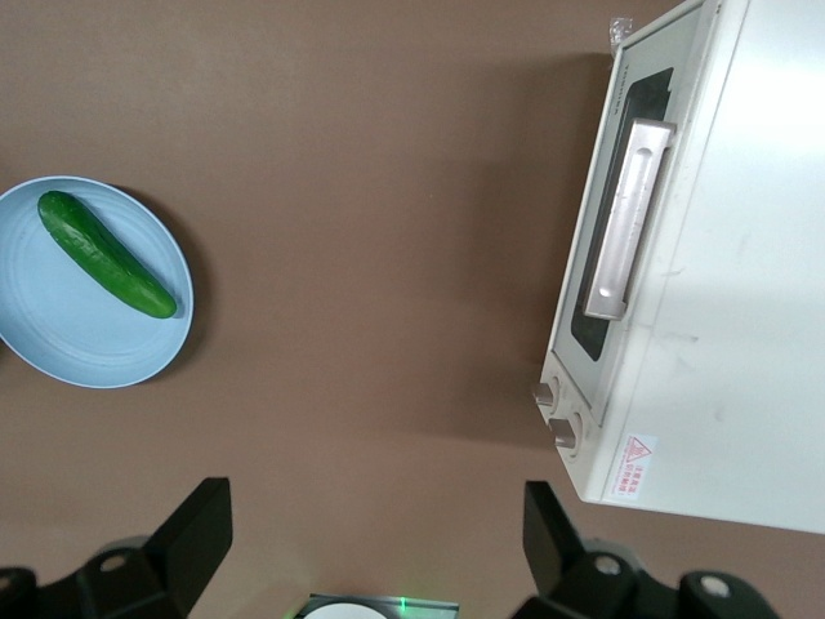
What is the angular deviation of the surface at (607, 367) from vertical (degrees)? 2°
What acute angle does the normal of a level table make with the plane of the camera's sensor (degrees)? 74°
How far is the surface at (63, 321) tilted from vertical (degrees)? 87°
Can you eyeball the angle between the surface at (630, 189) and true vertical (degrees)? 74°
